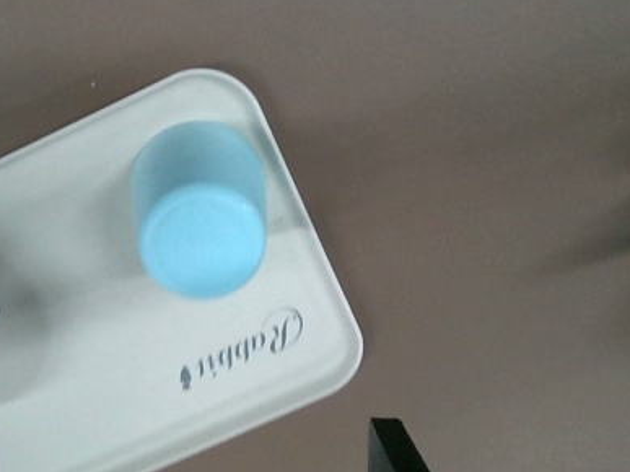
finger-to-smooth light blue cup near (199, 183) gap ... 12.6 centimeters
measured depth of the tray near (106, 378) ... 39.0 centimeters
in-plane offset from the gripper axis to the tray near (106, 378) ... Left by 6.3 centimeters / down by 7.1 centimeters
